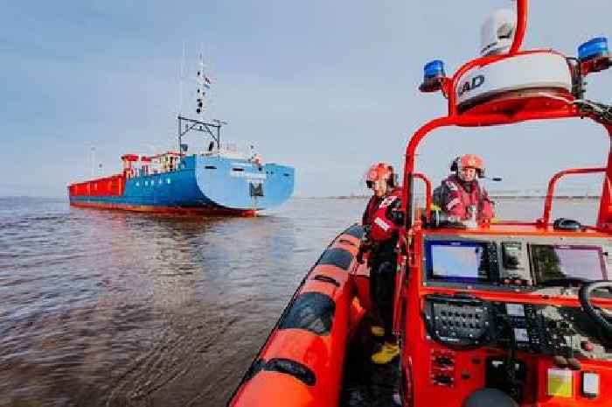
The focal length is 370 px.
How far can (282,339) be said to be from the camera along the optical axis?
2.65 metres

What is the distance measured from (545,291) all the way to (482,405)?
723mm

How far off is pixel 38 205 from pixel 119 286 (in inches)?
2136

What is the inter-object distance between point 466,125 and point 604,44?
72 centimetres

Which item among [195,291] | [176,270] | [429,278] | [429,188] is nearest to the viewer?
[429,278]

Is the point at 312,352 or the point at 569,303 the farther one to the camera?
the point at 312,352

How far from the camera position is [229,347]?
156 inches

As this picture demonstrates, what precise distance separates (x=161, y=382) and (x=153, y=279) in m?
3.82

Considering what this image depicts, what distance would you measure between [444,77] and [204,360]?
3.25 m

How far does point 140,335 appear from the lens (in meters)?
4.21

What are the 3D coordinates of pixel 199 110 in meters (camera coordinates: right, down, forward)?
(-7.30, -6.37, 25.59)

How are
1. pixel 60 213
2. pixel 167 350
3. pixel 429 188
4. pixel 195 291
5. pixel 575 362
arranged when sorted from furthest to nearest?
pixel 60 213 > pixel 195 291 > pixel 167 350 > pixel 429 188 > pixel 575 362

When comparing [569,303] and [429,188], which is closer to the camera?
[569,303]

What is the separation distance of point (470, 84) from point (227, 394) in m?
2.86

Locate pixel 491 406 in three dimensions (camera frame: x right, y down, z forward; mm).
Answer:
(814, 889, 1632)

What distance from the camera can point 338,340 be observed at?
2.95 meters

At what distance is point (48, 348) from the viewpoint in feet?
12.5

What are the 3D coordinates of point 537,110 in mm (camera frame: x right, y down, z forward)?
(1254, -503, 2020)

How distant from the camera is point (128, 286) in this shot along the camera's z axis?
20.6ft

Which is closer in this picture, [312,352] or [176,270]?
[312,352]

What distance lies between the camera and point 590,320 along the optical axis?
71.4 inches

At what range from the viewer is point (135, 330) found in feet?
14.3

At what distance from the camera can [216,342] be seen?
4.05 meters
